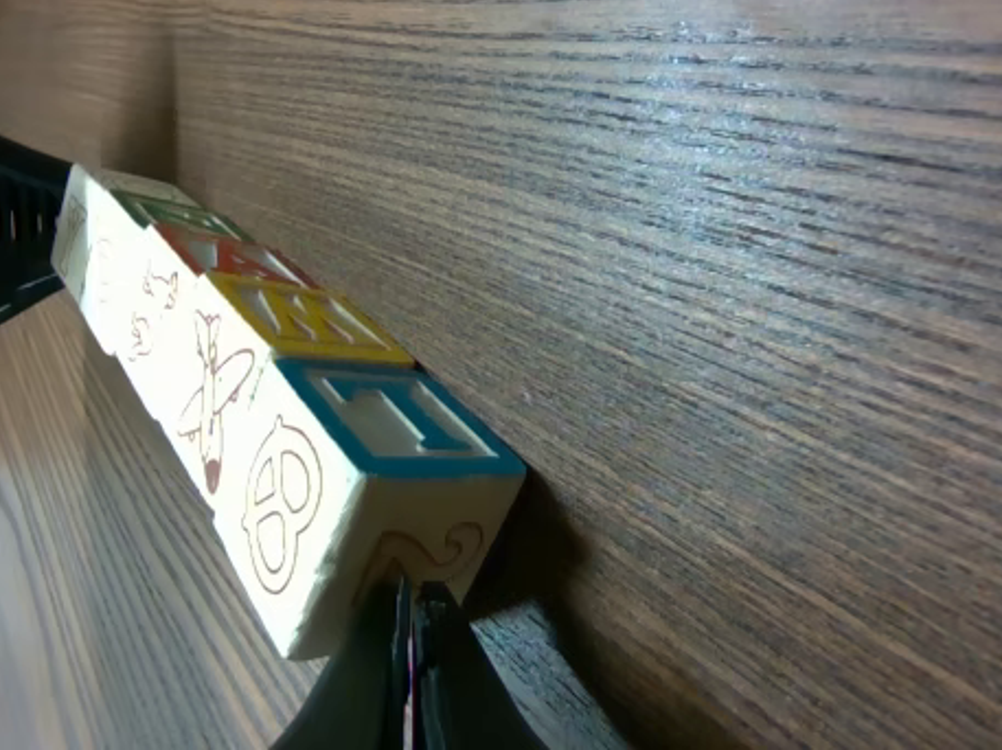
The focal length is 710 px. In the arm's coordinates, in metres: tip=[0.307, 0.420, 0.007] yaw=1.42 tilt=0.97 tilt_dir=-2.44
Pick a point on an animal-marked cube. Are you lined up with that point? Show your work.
Animal-marked cube: pixel (369, 479)
Spot straight below the gripper: (495, 599)
Offset right in the image ~ 0.007 m (as if seen from straight overhead; perspective puts the point's pixel left of the landing spot)
Offset up in the image ~ 0.018 m
Image right, in the arm's axes = (cos(yaw), sin(yaw)) = (cos(1.42), sin(1.42)) = (0.150, 0.989)
Image up, in the arm's axes = (-sin(yaw), cos(yaw)) = (-0.989, 0.150)
Move = offset right * image right + offset up * image up = 0.007 * (0.150, 0.989) + 0.018 * (-0.989, 0.150) = (-0.017, 0.010) m
New position = tip + move = (0.307, 0.420) + (-0.017, 0.010) = (0.290, 0.430) m
Distance to move = sqrt((-0.017)**2 + 0.010**2) = 0.01972 m
Lined up (within 0.02 m)? 0.01972 < 0.02, so yes
